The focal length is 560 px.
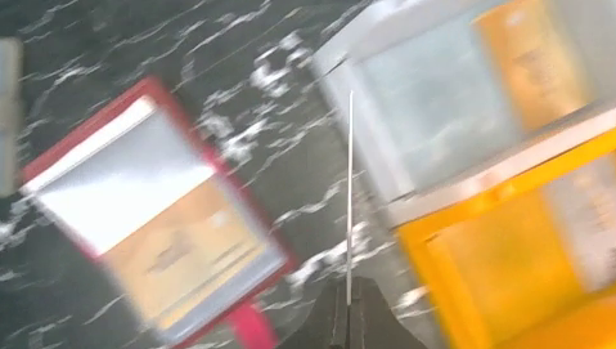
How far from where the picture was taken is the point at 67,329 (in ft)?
1.281

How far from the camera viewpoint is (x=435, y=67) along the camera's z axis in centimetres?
38.4

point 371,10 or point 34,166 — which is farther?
point 34,166

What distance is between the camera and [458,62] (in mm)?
383

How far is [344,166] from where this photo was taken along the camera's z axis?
38.8 cm

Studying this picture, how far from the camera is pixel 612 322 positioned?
0.332 m

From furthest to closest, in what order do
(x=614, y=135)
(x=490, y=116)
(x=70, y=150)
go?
(x=490, y=116) → (x=70, y=150) → (x=614, y=135)

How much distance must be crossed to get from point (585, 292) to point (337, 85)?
226mm

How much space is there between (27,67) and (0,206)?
0.096m

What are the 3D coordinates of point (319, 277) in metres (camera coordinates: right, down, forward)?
(0.009, 0.072, 0.384)

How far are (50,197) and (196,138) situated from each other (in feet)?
0.306

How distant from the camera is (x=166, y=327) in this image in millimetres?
355

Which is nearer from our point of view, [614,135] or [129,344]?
[614,135]

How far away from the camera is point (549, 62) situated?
0.377 m

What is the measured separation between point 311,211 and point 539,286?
0.168 m

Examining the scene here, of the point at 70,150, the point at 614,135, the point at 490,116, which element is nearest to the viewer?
the point at 614,135

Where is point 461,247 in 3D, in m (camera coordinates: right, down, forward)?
(0.107, 0.051, 0.378)

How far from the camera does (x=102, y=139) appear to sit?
0.349m

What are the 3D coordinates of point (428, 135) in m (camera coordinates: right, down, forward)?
(0.084, -0.026, 0.383)

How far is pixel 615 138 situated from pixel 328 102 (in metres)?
0.184

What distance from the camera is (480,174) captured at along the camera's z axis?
1.007 feet

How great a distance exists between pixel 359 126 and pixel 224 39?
11.5cm

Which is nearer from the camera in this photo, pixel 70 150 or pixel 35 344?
pixel 70 150
